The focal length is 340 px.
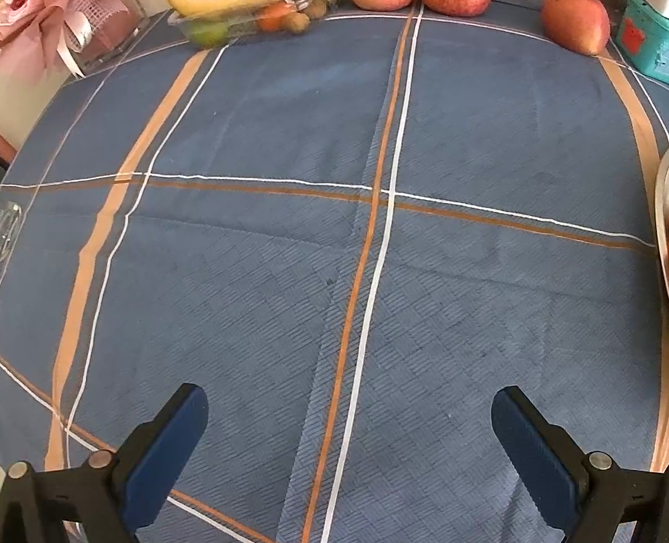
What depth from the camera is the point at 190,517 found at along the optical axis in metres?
0.148

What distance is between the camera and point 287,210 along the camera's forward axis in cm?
20.7

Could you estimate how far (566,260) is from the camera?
16.4cm

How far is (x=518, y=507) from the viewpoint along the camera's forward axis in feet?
0.407

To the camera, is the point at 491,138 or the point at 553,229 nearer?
the point at 553,229

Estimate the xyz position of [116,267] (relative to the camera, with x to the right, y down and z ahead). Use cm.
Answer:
(-16.4, -0.5, 22.0)

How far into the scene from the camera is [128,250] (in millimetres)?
223

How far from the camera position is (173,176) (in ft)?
0.782

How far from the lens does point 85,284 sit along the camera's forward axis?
8.73 inches

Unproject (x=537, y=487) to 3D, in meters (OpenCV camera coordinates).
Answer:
(0.053, 0.056, 0.065)

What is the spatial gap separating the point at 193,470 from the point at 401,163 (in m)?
0.223

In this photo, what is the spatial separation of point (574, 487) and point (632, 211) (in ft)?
0.675

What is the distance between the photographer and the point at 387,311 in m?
0.175

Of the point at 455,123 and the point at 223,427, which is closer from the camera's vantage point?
the point at 223,427

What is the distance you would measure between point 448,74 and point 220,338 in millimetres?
250

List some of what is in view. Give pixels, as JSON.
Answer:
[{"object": "clear tray", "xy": [185, 21]}]

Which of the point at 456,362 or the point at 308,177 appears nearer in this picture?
the point at 456,362

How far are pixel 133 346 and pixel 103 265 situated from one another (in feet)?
0.256
